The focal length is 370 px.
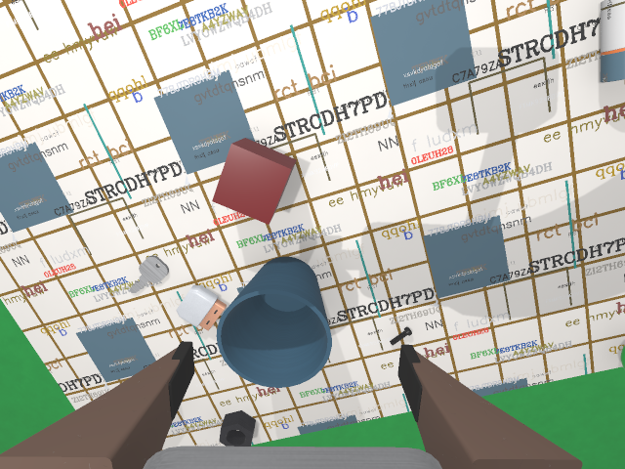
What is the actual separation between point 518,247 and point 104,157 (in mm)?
343

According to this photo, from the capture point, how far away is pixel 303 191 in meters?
0.297

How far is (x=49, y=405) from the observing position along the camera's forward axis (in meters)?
1.483

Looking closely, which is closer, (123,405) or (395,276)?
(123,405)

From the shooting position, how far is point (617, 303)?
31.8cm

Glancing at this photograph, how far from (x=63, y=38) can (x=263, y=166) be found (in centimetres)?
17.6

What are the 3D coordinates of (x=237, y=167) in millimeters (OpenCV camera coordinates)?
(-50, -45, 249)

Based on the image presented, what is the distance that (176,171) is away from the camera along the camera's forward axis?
0.296 meters

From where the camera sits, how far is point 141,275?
0.329 m

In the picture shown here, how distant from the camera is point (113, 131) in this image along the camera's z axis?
28.7 centimetres

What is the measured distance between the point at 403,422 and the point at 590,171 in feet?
4.587

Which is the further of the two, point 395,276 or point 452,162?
point 395,276

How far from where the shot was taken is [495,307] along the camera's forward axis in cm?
32.4

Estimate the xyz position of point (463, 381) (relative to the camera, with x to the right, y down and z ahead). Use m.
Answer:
(0.144, 0.140, 0.353)

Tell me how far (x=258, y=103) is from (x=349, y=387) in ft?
0.895

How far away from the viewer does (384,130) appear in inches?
10.95

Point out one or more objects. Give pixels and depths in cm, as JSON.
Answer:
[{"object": "nut", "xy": [237, 423], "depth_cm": 36.0}, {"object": "bolt", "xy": [401, 336], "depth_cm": 33.2}, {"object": "block", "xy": [253, 180], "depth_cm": 25.2}, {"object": "plug", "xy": [200, 307], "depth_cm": 32.2}, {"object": "key", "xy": [150, 273], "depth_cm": 32.4}, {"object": "cup", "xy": [276, 326], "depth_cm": 31.2}]

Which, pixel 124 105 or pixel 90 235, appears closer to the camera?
pixel 124 105
